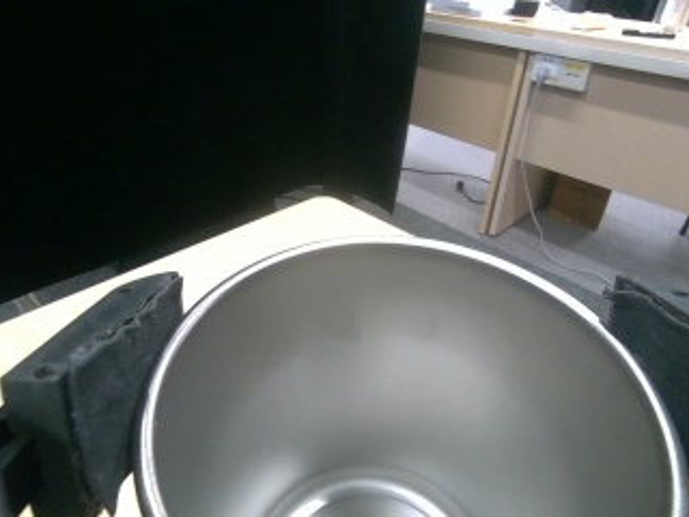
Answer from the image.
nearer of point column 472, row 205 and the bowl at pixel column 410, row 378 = bowl at pixel column 410, row 378
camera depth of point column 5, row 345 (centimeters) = 40
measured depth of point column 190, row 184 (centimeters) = 113
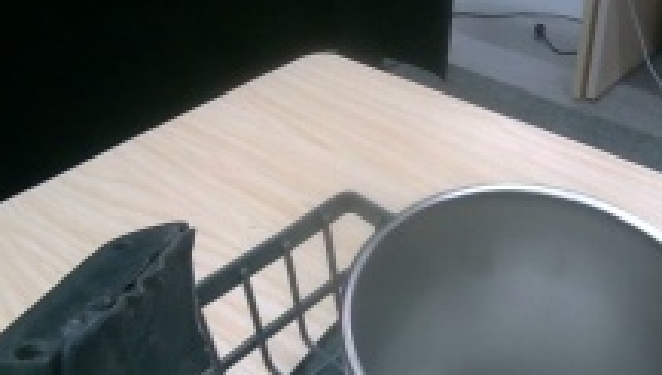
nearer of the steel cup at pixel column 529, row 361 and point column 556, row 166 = steel cup at pixel column 529, row 361
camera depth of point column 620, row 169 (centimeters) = 43
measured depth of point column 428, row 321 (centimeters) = 19
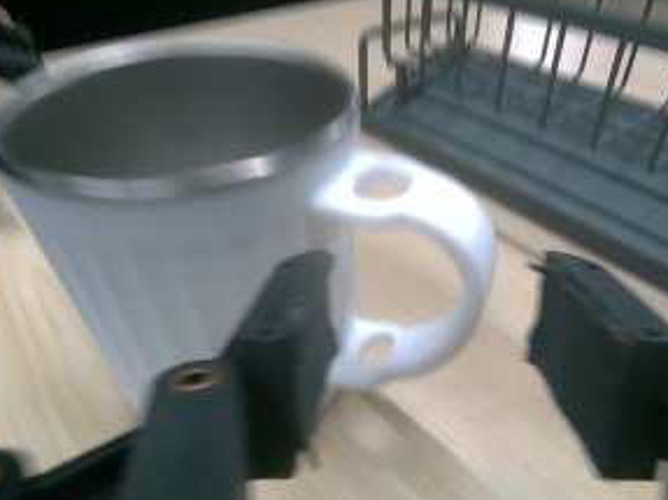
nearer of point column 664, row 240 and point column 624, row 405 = point column 624, row 405
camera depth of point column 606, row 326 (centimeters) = 7
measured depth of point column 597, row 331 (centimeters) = 7
